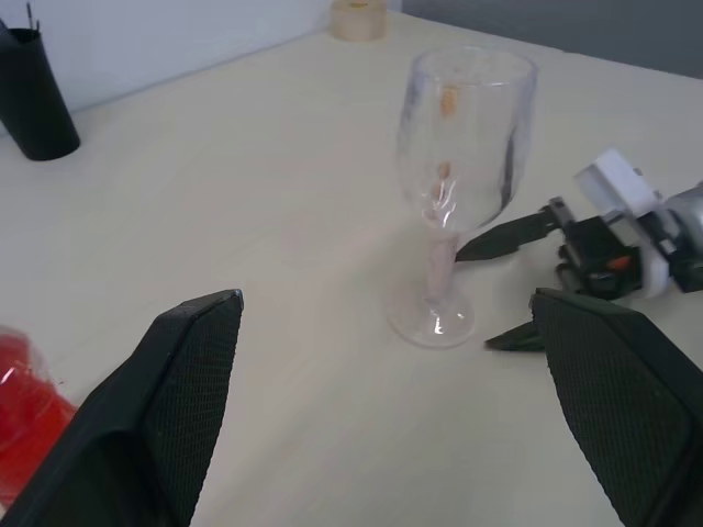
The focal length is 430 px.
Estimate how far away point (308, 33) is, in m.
0.774
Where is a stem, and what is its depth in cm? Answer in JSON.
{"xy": [443, 247], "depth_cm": 27.6}
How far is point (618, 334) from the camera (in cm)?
7.1
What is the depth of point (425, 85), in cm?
20.0
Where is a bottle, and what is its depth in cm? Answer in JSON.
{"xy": [357, 19], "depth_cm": 73.5}
